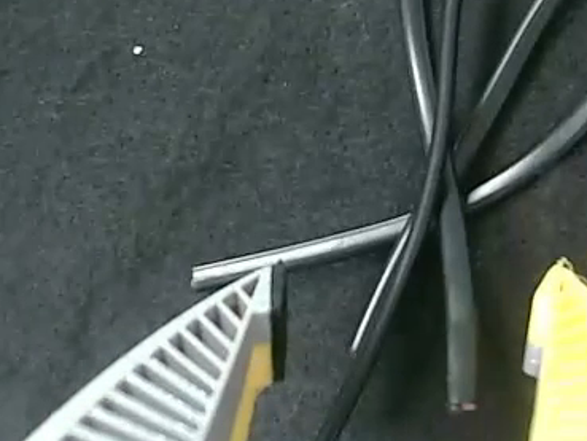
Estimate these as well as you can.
Measure how much further back the spot at x=27, y=335 is relative to the spot at x=522, y=417. Use a full sentence. The spot at x=27, y=335 is more remote from the camera than the spot at x=522, y=417 by 3.6 cm.
Does the spot at x=15, y=121 or the spot at x=557, y=67 sit farther from the camera? Use a full sentence. Between the spot at x=15, y=121 and the spot at x=557, y=67, the greater distance from the camera belongs to the spot at x=15, y=121.
What is the depth value of the spot at x=148, y=187? Use a full sentence. By my estimate, the spot at x=148, y=187 is 16.5 cm from the camera.
Distance, the spot at x=557, y=67 to the spot at x=126, y=301? Use a full sentence. The vector from the spot at x=557, y=67 to the spot at x=126, y=301 has a length of 10.4 cm.
distance camera the spot at x=126, y=301
Use a full sentence. In this image, the depth of the spot at x=126, y=301 is roughly 16.5 cm.
How far off is the spot at x=48, y=70 from whoever took this picture? Use a full sentence. The spot at x=48, y=70 appears at a camera distance of 17.6 cm.
